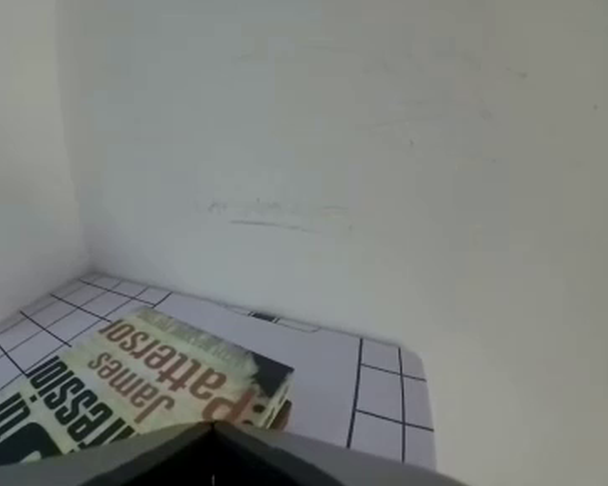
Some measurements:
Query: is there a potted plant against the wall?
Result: no, there's no plant in view.
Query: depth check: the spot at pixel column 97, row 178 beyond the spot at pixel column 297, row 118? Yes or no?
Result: yes
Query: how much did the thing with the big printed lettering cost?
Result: can't tell from the photo
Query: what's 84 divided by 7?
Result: it's 12
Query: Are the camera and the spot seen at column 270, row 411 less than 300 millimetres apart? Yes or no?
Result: yes
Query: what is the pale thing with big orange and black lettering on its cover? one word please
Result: book
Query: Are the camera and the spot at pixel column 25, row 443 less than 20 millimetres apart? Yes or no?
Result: no
